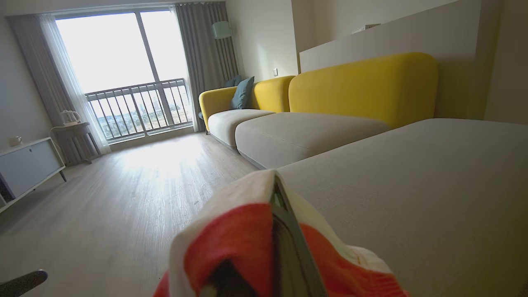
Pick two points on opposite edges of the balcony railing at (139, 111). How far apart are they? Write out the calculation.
Physical size ≈ 86.1 cm
Edges: (135, 85), (144, 135)
Size in the image = √((144 - 135)² + (135 - 85)²) = 51 px
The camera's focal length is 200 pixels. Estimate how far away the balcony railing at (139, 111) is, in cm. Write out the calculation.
Distance = focal length · physical size / size in the image = 200 · 86.1 / 51 = 337.6 cm
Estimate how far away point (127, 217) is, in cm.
126.0
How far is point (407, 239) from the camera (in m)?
0.314
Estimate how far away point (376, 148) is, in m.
0.664
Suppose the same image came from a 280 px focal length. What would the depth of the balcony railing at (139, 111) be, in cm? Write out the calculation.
Distance = focal length · physical size / size in the image = 280 · 86.1 / 51 = 472.7 cm
